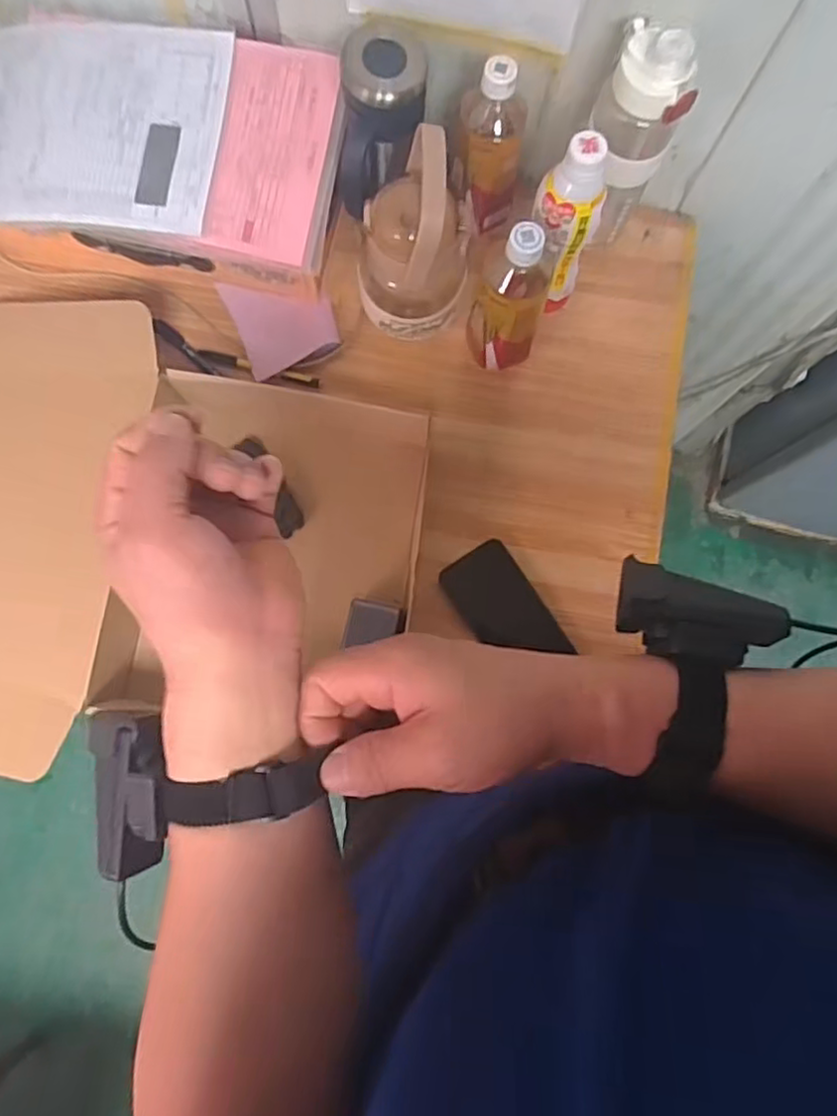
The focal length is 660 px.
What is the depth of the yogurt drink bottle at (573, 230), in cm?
65.5
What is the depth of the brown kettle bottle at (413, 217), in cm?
66.1
